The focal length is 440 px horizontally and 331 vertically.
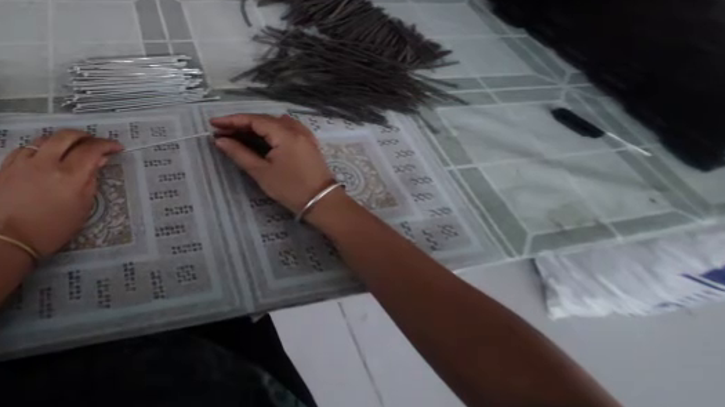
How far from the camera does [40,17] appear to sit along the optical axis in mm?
367

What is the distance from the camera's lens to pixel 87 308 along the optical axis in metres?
0.314

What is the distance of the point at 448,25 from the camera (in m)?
0.674

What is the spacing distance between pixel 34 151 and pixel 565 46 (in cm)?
76.3

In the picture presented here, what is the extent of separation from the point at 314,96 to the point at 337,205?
0.189 metres

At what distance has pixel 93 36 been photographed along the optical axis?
0.390m

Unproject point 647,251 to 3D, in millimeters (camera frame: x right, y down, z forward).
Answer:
(594, 106, 1311)

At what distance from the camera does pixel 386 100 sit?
0.535m

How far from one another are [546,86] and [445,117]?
0.701 feet

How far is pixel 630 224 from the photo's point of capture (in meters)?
0.613

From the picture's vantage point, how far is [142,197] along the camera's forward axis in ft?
1.177

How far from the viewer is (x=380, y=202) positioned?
1.540 ft

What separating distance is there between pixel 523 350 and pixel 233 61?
40.1cm

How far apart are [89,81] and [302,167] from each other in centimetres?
23.8

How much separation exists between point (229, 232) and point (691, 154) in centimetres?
61.6

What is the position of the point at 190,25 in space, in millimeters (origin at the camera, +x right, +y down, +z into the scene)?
(-194, -276, 458)

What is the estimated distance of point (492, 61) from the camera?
2.204 ft

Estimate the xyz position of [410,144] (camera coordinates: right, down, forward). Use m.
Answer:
(0.053, -0.086, 0.522)
